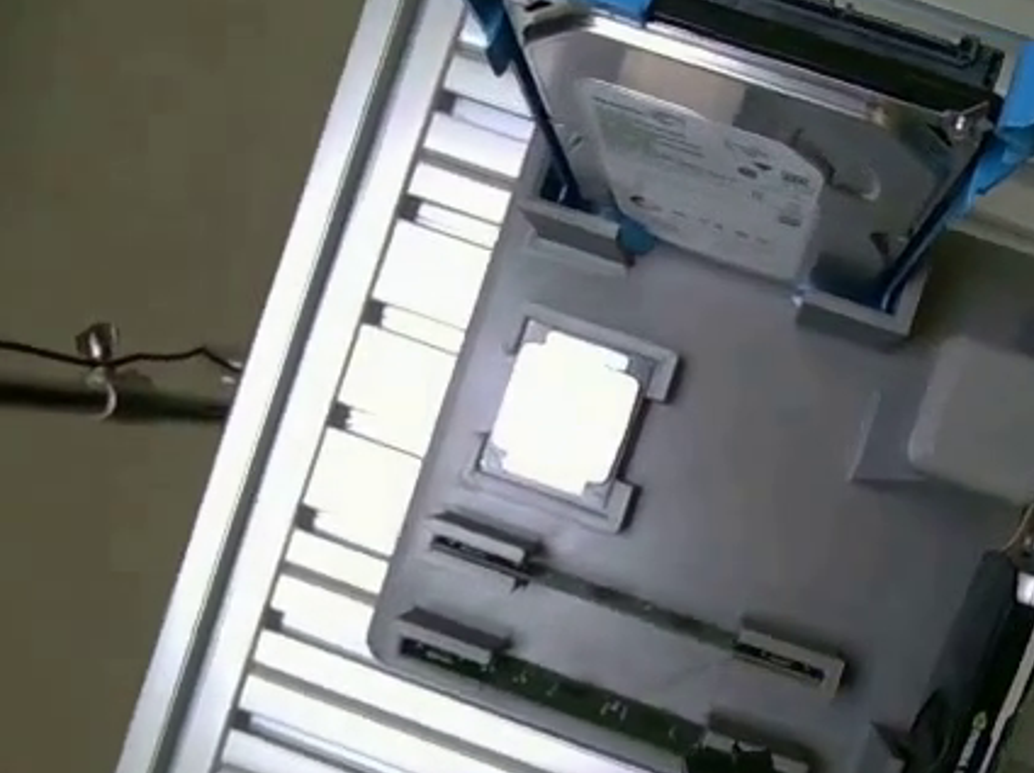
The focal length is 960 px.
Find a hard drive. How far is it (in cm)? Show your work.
Position in the image: (718, 142)
Edges: (495, 33), (984, 190)
Apparent size = √((984 - 495)² + (190 - 33)²) = 514 px
True size ≈ 10.9 cm
Distance from the camera = focal length × true size / apparent size = 960 × 10.9 / 514 = 20.4 cm
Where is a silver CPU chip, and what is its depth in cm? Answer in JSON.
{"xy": [570, 407], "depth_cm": 32.0}
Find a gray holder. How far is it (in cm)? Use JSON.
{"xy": [779, 504], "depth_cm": 32.9}
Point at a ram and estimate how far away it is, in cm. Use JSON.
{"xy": [580, 696], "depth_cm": 32.4}
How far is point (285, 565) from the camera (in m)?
0.355
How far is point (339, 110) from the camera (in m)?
0.342
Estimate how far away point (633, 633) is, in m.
0.334
